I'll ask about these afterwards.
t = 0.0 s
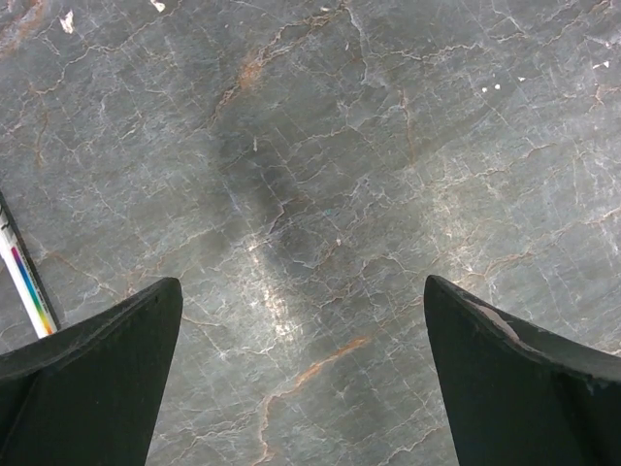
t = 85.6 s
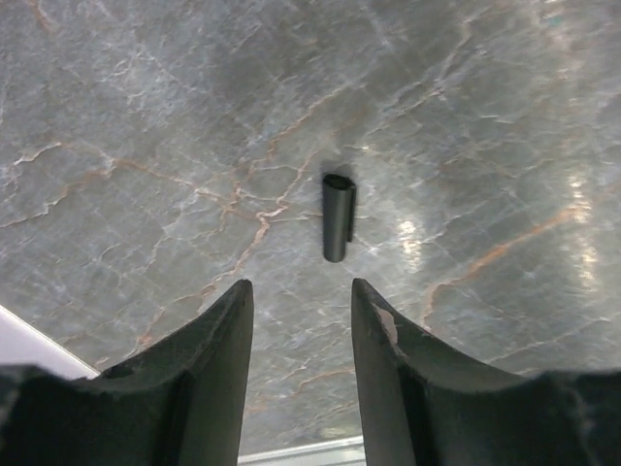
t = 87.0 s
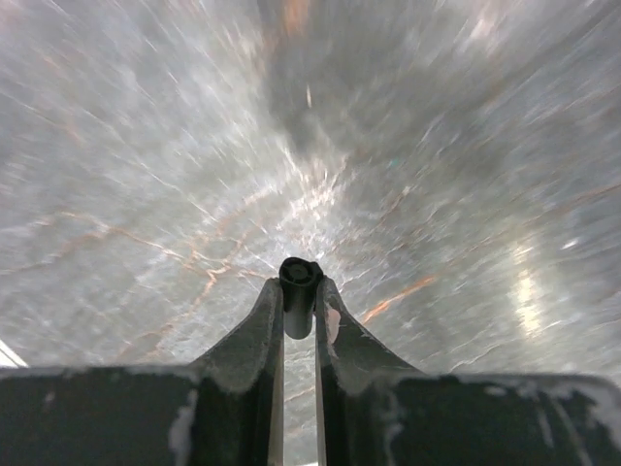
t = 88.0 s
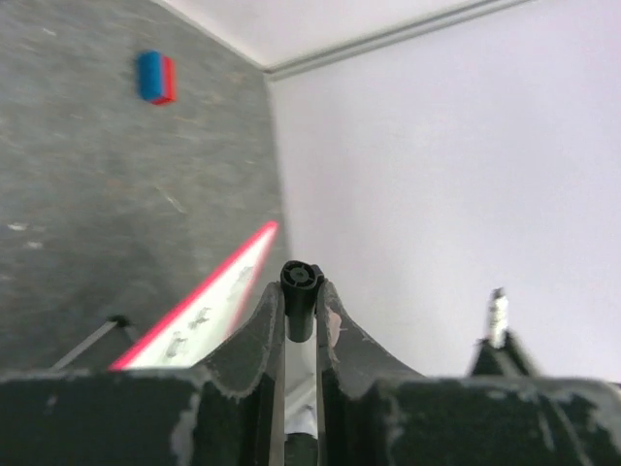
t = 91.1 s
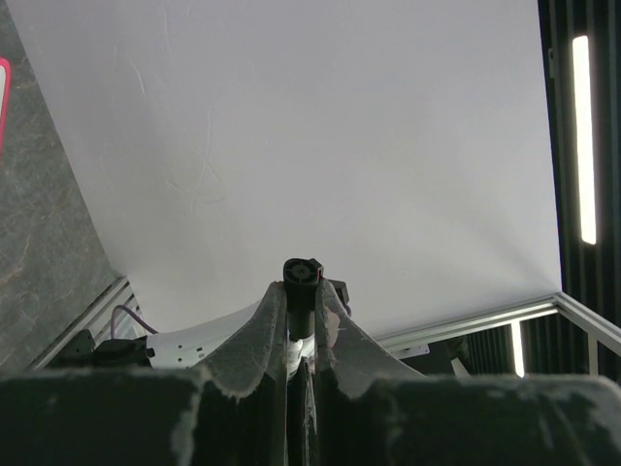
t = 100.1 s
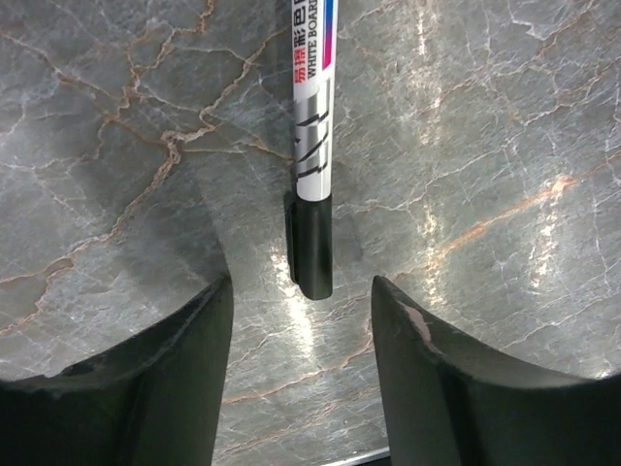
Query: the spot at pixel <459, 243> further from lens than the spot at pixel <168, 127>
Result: Yes.
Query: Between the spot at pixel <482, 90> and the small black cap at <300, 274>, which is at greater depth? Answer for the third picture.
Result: The spot at pixel <482, 90>.
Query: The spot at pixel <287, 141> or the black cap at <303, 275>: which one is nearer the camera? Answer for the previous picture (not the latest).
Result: The black cap at <303, 275>.
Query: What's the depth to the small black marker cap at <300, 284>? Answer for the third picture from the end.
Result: About 134 millimeters.
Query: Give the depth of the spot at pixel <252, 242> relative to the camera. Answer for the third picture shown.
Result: About 242 millimeters.
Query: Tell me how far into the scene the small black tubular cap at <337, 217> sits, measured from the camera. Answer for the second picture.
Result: About 172 millimeters.
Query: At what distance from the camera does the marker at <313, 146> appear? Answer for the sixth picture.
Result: About 113 millimeters.
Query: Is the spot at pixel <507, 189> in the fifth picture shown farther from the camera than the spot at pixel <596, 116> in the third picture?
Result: Yes.
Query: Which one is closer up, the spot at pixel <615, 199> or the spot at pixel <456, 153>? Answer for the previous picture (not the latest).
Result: The spot at pixel <456, 153>.
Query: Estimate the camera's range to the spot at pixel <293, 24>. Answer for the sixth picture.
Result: About 99 millimeters.
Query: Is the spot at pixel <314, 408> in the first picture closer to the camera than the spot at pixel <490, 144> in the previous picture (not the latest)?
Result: Yes.
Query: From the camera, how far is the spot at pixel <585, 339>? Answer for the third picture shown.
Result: About 288 millimeters.
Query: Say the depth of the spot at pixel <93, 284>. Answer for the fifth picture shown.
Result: About 760 millimeters.
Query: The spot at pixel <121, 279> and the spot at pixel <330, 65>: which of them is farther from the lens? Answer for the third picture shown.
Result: The spot at pixel <121, 279>.
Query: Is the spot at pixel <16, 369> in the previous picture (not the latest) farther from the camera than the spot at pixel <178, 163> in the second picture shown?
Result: Yes.
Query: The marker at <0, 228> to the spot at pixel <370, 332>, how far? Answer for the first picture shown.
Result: About 218 millimeters.
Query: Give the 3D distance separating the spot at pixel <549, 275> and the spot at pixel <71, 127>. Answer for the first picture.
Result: About 288 millimeters.
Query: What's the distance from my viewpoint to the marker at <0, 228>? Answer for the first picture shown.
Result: About 226 millimeters.
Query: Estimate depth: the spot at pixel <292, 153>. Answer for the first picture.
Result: About 232 millimeters.
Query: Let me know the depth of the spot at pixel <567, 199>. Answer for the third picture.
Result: About 228 millimeters.
